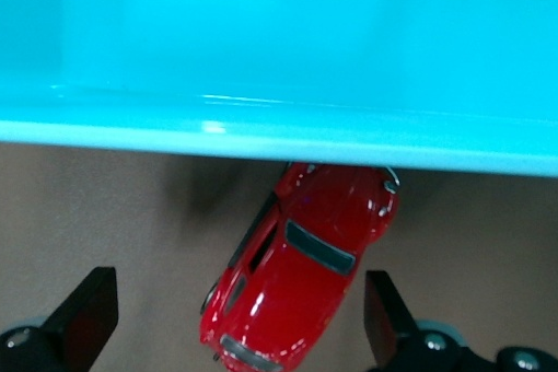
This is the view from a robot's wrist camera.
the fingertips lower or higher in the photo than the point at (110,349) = Higher
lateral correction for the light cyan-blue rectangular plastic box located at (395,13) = Right
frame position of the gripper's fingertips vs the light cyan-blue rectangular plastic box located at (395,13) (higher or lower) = Lower
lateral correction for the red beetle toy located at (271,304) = Right
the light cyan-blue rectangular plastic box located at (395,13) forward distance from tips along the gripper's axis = 3.0 centimeters
